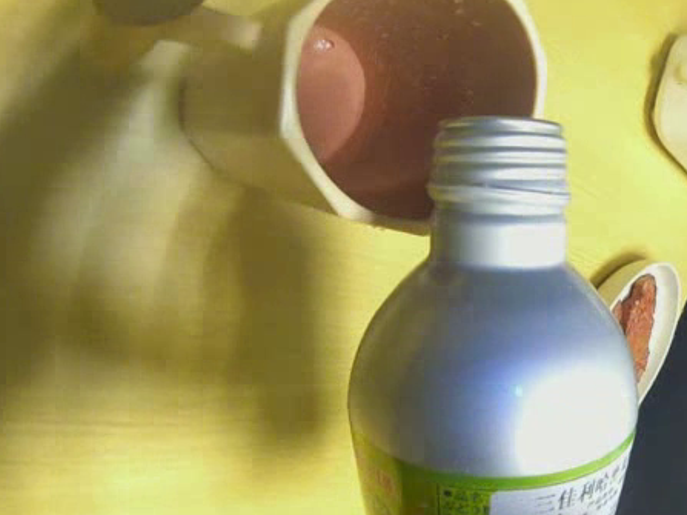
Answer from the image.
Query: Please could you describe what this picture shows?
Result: A silver bottle with a green-edged label stands in front of a pale cup with a pinkish interior, on a yellow wood-grain surface with a small pale dish holding something reddish-brown at the right.
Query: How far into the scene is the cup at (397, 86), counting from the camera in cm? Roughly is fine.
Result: 22 cm.
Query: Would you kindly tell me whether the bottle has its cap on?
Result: The bottle has no cap on, and its threaded neck is exposed.
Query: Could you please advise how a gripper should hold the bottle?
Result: Gently around its body, keeping it upright.
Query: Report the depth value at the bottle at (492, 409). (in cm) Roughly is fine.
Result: 7 cm.
